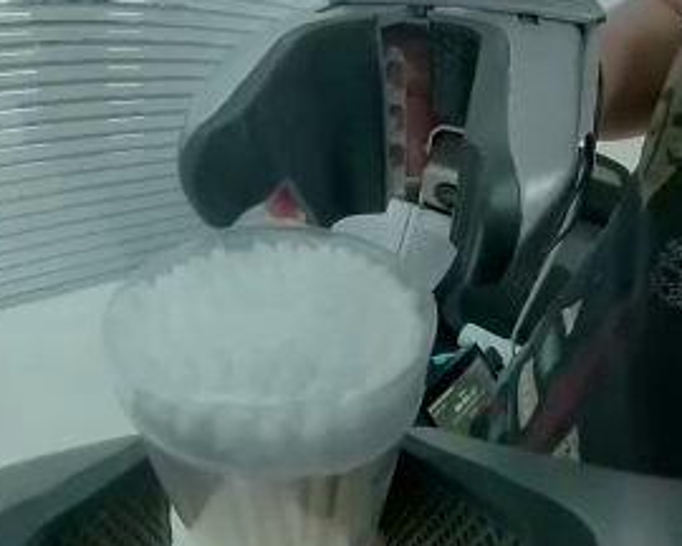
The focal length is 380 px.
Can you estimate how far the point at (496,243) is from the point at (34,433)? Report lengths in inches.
Close to 15.1 in.
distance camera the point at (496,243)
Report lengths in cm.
I'd say 7.6 cm.
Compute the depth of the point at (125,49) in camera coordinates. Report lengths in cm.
It's roughly 35.7 cm from the lens.
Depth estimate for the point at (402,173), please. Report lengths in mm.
The point at (402,173) sits about 169 mm away.
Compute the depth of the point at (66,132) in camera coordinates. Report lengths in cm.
35.4 cm from the camera.
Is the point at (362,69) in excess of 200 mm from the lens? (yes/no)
No.
